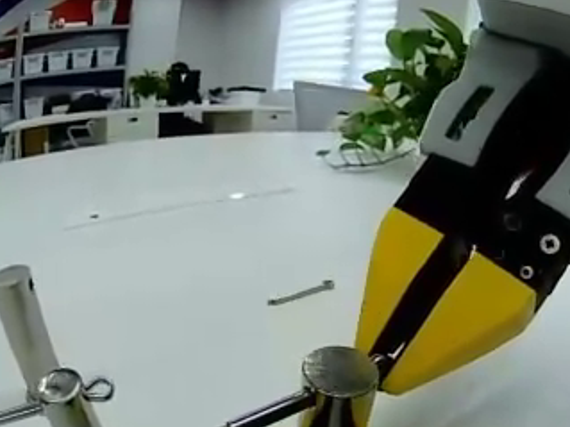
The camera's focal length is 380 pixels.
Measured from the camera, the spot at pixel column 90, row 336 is 18.6 centimeters away.
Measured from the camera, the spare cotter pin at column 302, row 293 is 24.6 centimeters away.
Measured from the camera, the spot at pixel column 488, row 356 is 18.7 centimeters away.
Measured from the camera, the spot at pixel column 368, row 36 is 315.8 centimeters away.
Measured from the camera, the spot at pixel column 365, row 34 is 319.6 centimeters away.
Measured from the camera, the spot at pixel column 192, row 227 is 35.1 centimeters away.
